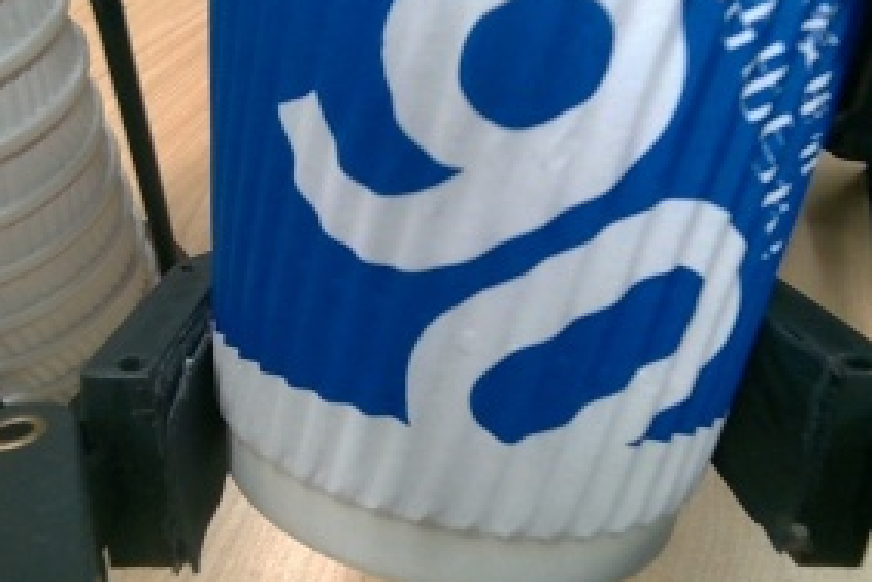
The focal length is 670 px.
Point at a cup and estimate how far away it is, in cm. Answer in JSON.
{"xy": [493, 193], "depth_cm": 5.2}
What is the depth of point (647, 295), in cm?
5.5
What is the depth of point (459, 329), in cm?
5.6
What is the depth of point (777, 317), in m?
0.077
